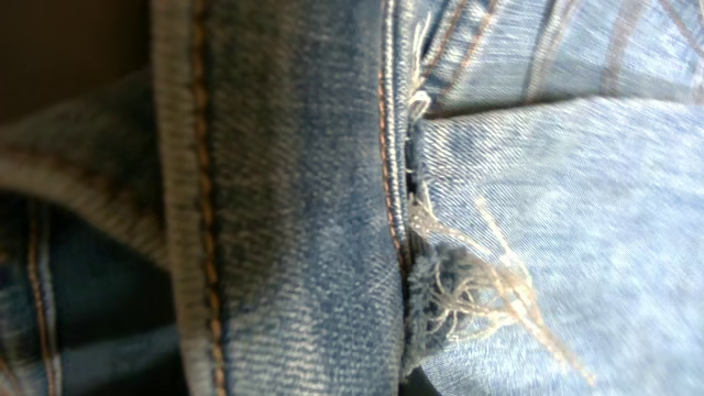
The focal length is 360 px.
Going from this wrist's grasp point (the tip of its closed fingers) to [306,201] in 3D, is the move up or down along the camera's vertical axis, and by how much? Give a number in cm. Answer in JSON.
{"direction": "up", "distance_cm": 3.3}

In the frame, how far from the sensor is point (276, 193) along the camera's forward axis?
0.07m

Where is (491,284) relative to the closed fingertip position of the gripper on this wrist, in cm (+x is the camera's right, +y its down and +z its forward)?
(5.9, 0.2, 5.6)

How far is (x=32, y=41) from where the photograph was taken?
0.08m

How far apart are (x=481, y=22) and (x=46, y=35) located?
0.12m

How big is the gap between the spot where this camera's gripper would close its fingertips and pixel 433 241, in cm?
5.3

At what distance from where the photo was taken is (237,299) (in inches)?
2.65

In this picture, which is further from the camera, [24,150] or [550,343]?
[550,343]

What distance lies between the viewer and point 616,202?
183 millimetres

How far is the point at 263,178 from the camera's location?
6.8 cm

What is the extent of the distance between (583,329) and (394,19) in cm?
18.6

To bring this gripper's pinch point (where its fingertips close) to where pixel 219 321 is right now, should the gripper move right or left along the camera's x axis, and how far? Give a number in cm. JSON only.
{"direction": "left", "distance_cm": 2.4}

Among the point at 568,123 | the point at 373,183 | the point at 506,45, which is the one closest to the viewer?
the point at 373,183

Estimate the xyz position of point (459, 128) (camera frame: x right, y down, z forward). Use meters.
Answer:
(0.038, -0.025, 0.128)

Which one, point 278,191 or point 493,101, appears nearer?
point 278,191

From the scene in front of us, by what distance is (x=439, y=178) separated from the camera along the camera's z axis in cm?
12.9

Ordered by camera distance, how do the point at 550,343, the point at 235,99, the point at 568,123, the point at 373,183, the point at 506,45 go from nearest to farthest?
the point at 235,99 → the point at 373,183 → the point at 506,45 → the point at 568,123 → the point at 550,343

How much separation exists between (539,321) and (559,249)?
36 mm

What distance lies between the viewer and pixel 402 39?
10.3 cm

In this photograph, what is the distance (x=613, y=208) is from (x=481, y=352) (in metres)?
0.10

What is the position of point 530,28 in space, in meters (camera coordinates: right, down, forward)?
(0.066, -0.064, 0.132)

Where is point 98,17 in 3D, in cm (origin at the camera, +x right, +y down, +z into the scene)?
(-5.8, -4.1, 8.0)

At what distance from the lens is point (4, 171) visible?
0.227ft

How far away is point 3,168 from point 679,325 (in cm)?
32.7

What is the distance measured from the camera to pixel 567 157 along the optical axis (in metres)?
0.16

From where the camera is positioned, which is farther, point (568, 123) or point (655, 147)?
point (655, 147)

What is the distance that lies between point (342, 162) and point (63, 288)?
7.0 centimetres
